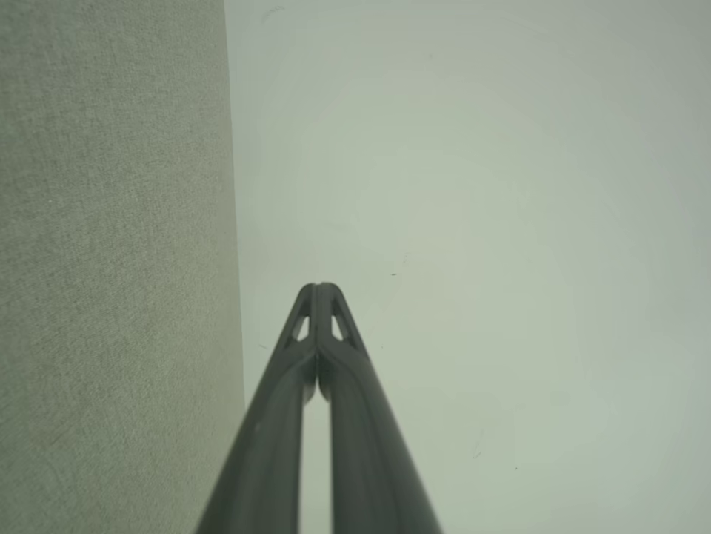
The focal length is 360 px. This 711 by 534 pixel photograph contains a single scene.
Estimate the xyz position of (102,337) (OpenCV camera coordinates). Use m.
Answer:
(-0.118, 0.033, 0.154)

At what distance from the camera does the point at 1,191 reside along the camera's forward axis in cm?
9.9

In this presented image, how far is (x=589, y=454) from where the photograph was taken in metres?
0.836

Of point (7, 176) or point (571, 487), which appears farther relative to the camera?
point (571, 487)

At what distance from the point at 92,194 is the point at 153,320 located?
0.085m

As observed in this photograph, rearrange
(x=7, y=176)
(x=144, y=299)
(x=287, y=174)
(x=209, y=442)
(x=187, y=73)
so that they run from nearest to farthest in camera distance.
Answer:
(x=7, y=176), (x=144, y=299), (x=187, y=73), (x=209, y=442), (x=287, y=174)

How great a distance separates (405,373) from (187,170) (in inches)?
24.94

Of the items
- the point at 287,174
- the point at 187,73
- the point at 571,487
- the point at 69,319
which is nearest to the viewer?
the point at 69,319

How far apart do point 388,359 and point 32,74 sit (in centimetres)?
70.4

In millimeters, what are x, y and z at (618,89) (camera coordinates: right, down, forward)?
(376, -254, 537)

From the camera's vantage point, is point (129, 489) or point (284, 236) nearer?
point (129, 489)

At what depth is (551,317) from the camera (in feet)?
2.277

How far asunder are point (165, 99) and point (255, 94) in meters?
0.381

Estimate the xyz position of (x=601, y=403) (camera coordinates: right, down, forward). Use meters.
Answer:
(0.490, 0.273, 0.774)

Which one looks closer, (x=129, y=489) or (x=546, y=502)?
(x=129, y=489)

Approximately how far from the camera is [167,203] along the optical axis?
0.198 meters

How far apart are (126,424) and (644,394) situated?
922mm

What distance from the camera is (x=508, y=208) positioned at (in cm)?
61.2

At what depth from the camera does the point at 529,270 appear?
0.657m

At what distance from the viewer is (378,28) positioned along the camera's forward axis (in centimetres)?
50.4

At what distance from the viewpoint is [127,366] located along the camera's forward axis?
0.175m

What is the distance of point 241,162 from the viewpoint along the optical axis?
561mm

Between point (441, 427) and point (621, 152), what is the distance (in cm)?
60.9
